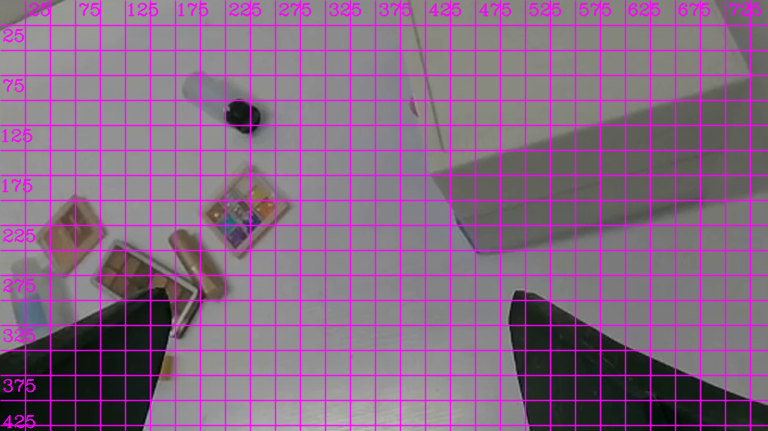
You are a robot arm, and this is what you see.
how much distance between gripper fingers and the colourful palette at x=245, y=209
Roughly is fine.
444 mm
